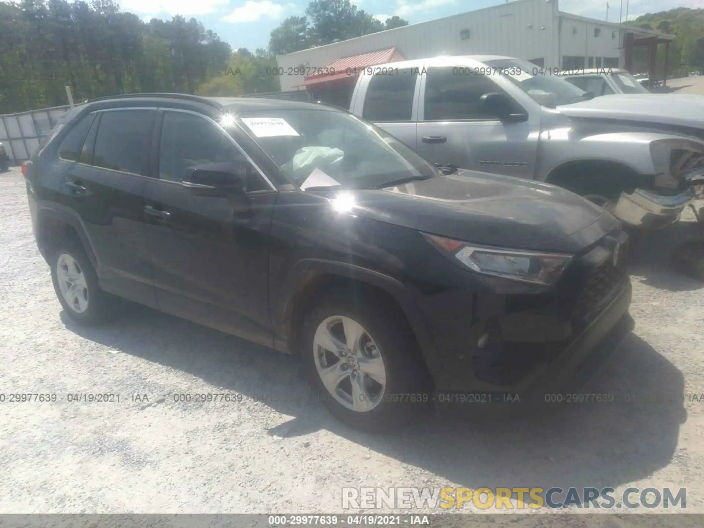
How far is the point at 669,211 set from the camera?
4535 mm

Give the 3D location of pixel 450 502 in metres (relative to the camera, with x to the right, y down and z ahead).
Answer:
(0.44, 1.08, 2.56)

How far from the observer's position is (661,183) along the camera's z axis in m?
4.67

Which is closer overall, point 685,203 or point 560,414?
point 560,414

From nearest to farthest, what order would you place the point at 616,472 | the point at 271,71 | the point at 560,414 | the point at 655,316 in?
the point at 616,472
the point at 560,414
the point at 655,316
the point at 271,71

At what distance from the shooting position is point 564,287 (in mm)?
2637

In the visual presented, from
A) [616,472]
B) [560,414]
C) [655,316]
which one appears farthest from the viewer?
[655,316]

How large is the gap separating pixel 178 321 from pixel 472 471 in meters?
3.10

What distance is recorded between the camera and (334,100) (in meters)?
24.7

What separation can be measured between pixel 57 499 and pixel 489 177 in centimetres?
318

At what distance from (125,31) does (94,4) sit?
330 cm

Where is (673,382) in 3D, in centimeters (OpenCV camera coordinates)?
(188, 70, 333)

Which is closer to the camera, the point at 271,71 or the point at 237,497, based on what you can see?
the point at 237,497

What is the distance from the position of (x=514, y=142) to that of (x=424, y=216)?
9.91 ft

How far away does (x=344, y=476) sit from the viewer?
2.78m

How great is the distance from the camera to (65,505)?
276 cm

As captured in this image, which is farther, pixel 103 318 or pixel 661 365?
pixel 103 318

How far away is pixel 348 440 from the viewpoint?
3070 millimetres

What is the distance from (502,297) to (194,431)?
6.34 ft

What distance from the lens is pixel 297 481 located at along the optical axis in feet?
9.10

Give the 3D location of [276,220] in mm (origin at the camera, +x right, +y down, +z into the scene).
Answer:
(-422, -244, 3176)

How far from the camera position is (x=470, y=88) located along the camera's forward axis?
5852 millimetres

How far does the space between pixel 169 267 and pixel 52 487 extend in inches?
58.2
